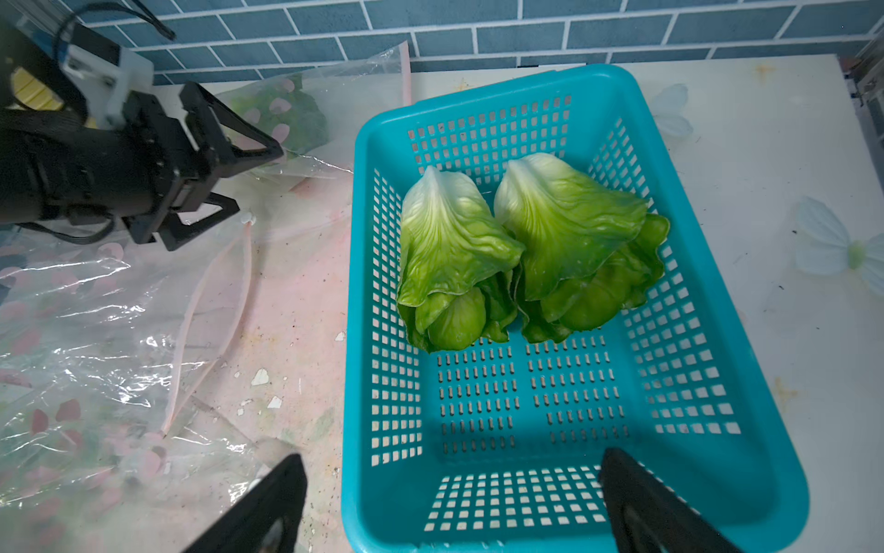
Please tell me the depth of the teal basket at (689, 364) as seen from the camera.
=> The depth is 22.4 centimetres.
To center the gripper on the teal basket at (689, 364), go left or right?
=> Right for the teal basket at (689, 364).
